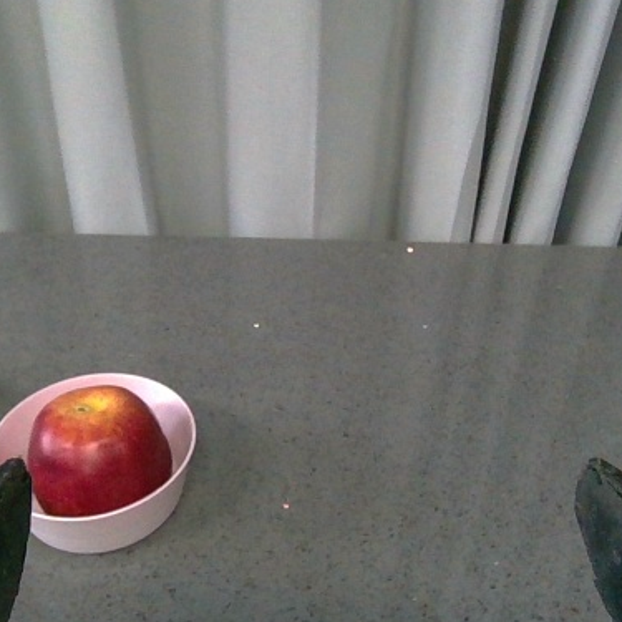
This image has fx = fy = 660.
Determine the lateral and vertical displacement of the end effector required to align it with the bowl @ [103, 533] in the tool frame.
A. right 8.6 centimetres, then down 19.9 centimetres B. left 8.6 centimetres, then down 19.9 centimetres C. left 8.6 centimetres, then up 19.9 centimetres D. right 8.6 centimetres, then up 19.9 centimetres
B.

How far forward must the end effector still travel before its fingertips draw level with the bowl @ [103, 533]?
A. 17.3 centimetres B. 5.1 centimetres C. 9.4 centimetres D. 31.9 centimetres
A.

